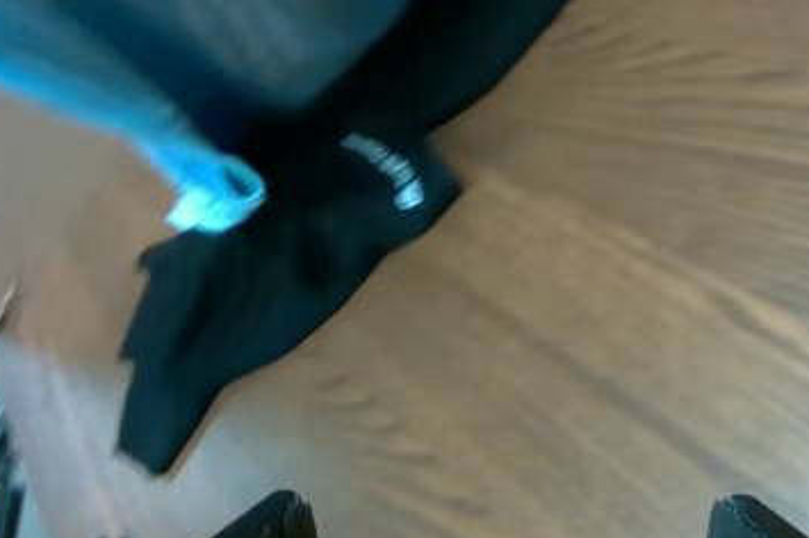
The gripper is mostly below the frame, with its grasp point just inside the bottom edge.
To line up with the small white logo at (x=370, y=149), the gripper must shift left.
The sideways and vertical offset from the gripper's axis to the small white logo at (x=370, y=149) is 99 mm left and 72 mm down.
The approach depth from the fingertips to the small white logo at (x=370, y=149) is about 429 mm.
